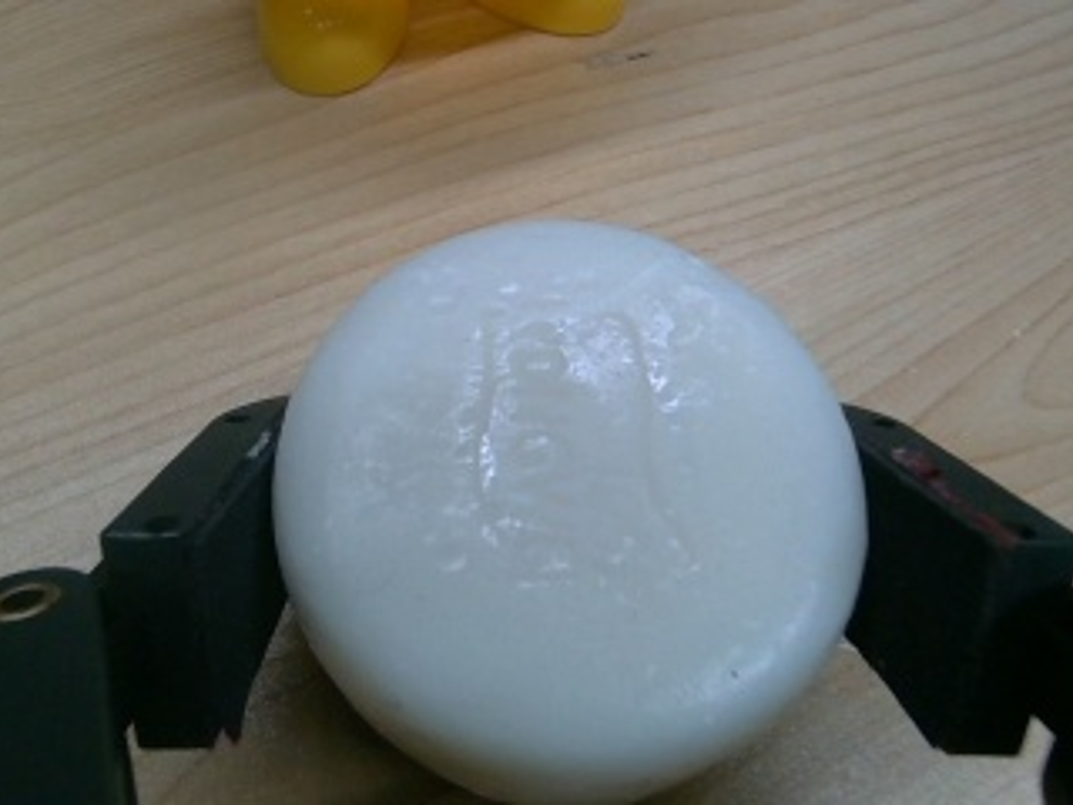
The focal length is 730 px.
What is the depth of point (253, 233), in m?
0.140
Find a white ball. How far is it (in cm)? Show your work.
Position in the image: (571, 511)
Edge pixels: (357, 302), (772, 717)
Size in pixels = sqrt((772 - 357)^2 + (717 - 302)^2) = 587 px
Real size: about 5.9 cm
Depth = focal length * real size / size in pixels = 730 * 5.9 / 587 = 7.3 cm
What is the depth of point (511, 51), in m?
0.169
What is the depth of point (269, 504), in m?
0.081
